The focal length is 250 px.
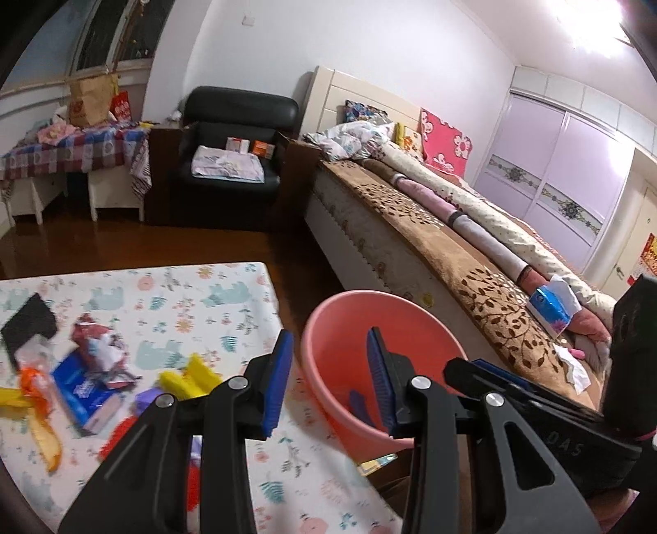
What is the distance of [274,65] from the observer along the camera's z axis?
134.7 cm

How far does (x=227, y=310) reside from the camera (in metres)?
0.293

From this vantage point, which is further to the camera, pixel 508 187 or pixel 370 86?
pixel 508 187

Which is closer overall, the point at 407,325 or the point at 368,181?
the point at 407,325

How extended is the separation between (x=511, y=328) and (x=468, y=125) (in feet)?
8.722

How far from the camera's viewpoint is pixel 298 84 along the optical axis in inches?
59.12

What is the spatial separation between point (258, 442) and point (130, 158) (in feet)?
4.431

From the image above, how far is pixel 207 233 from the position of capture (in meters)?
1.239

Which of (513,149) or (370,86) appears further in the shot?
(513,149)

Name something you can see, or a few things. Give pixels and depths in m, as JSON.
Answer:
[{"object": "table", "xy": [185, 296], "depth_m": 0.284}]

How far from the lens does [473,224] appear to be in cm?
79.5

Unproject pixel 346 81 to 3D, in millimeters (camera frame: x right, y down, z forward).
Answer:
(129, -1404, 1483)

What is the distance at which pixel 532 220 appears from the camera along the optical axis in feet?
6.709

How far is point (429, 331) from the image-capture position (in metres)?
0.348

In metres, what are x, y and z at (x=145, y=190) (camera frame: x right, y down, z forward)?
(-0.918, -0.401, 0.966)

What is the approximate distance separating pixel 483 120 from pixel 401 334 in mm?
3042

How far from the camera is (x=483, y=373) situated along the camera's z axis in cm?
11.8

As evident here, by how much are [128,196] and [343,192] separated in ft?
3.814
